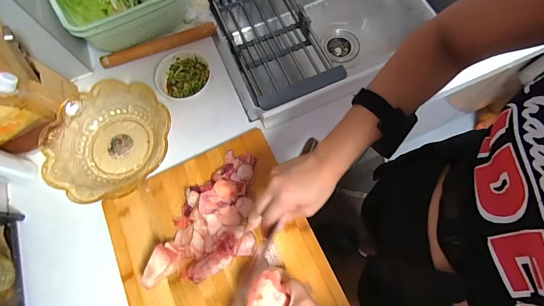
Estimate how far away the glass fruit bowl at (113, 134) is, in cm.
59.6
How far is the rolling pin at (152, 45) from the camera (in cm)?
69.0
